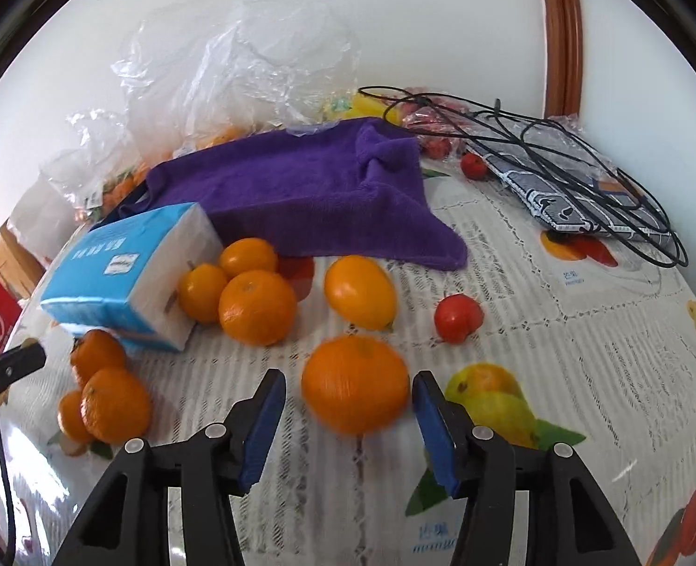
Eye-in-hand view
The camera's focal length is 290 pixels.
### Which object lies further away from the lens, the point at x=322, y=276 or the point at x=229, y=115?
the point at x=229, y=115

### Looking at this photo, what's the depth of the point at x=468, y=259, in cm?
approx. 17.4 centimeters

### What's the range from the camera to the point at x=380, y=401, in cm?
approx. 9.1 centimeters

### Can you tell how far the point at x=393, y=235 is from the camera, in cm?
approx. 17.5 centimeters

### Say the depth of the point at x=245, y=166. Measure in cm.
approx. 33.5 centimeters

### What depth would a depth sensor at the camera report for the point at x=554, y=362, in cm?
approx. 11.6 centimeters

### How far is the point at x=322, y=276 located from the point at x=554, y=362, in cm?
approx. 14.4 centimeters

